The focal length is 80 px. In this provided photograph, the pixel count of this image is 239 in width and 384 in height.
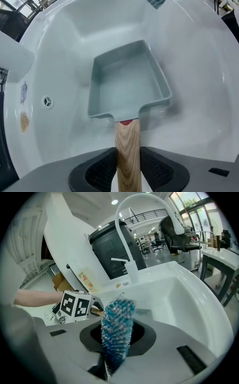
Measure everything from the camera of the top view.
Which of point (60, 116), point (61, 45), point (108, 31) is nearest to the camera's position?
point (60, 116)

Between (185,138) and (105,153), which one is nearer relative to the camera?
(105,153)

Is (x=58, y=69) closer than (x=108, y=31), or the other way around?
(x=58, y=69)

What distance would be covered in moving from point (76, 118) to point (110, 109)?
97 mm

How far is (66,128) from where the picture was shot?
0.16 meters

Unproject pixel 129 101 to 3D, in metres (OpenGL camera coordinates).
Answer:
(0.022, -0.011, -0.176)

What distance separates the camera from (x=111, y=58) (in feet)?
0.83

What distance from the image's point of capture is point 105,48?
0.29 m

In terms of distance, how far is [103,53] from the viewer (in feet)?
0.80

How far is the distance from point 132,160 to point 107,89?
0.569 ft

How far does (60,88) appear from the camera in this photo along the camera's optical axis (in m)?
0.17

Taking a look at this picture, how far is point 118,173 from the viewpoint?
78mm

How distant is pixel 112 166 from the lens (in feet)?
0.24

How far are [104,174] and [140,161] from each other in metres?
0.05

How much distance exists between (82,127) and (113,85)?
135 mm

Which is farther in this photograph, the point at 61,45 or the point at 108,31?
the point at 108,31

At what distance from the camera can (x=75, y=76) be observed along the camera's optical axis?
0.746 ft

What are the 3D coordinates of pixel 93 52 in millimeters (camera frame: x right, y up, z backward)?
(-96, 163, -289)

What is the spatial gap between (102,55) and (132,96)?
16.5cm

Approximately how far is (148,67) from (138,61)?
3.9 cm

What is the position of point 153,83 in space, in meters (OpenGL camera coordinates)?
(0.078, 0.030, -0.178)

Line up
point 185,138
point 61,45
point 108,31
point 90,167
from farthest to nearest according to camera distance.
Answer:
1. point 108,31
2. point 61,45
3. point 185,138
4. point 90,167

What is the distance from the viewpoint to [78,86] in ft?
0.76
